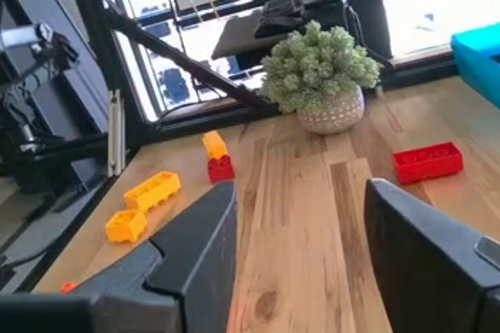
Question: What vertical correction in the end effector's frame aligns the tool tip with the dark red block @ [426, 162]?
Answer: Down 14.7 centimeters

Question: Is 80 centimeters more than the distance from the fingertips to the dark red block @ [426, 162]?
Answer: Yes

